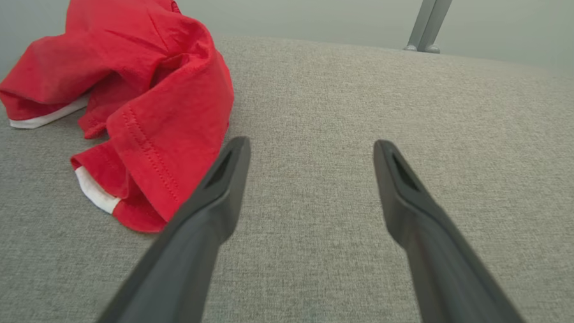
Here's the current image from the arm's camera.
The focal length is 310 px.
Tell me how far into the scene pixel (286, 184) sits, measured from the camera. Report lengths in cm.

22 cm

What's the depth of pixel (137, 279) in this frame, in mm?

66 mm

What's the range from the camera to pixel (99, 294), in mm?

164 mm

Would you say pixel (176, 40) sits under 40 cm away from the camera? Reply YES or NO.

YES

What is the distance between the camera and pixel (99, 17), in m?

0.19 m

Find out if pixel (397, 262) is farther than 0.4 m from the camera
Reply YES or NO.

NO

